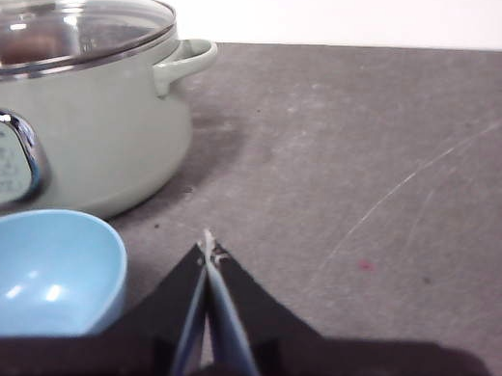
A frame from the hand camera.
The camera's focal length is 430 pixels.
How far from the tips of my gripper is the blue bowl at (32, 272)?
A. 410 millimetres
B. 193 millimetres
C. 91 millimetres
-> B. 193 millimetres
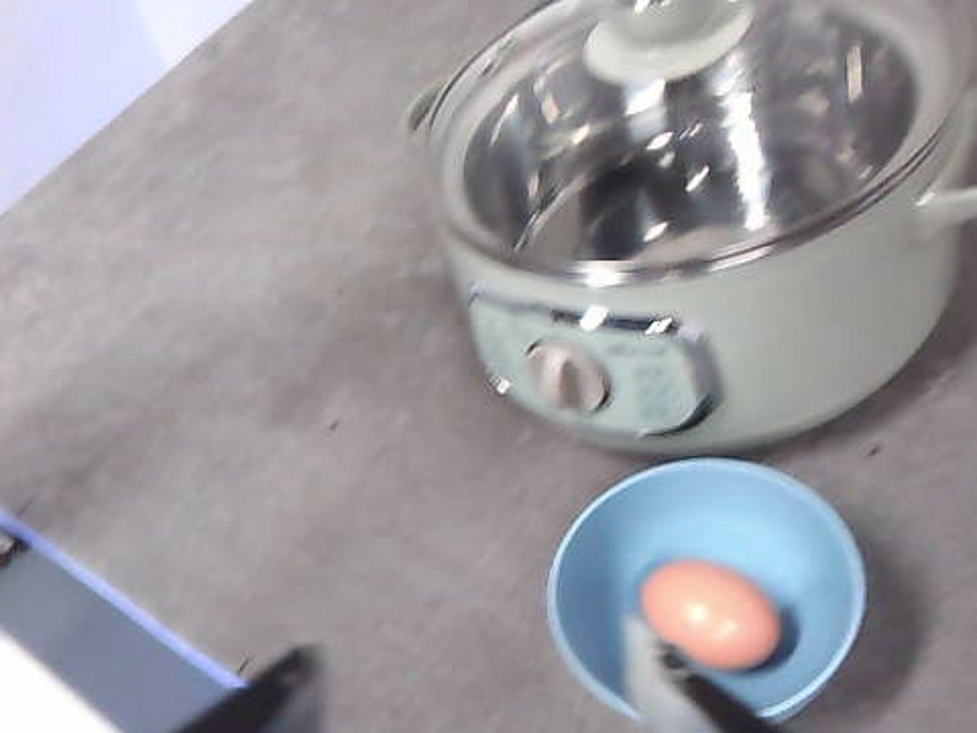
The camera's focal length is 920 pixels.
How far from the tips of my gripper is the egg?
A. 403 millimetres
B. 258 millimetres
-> B. 258 millimetres
